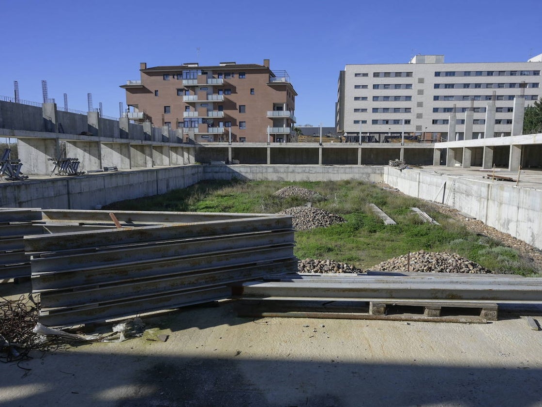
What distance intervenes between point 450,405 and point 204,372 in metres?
2.18

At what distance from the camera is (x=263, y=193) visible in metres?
28.4

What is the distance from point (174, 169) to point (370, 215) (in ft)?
62.9

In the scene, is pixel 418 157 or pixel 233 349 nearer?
pixel 233 349

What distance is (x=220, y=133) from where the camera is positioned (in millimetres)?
58658

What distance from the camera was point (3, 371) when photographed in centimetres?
382

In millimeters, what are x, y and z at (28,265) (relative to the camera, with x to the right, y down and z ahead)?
(-3545, 908, 5826)

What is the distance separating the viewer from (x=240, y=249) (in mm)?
5091

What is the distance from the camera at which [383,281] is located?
5106 mm

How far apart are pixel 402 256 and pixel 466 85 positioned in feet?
226

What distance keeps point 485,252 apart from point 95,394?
1189 centimetres

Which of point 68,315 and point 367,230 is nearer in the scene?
point 68,315

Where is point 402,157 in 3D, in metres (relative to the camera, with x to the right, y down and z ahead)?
(14.98, -5.27, 45.85)

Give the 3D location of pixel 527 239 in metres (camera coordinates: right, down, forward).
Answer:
(8.81, 1.24, 13.83)

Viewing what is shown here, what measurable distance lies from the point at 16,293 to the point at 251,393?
163 inches

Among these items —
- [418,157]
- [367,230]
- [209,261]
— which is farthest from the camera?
[418,157]

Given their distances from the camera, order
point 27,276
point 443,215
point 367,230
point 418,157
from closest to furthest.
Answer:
point 27,276, point 367,230, point 443,215, point 418,157

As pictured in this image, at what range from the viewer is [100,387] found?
3.60 metres

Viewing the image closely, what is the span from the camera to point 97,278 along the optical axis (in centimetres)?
451

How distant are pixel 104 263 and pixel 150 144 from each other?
3061cm

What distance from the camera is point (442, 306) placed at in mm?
4783

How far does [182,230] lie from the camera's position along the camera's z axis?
4.87 meters

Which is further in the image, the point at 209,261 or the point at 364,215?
the point at 364,215
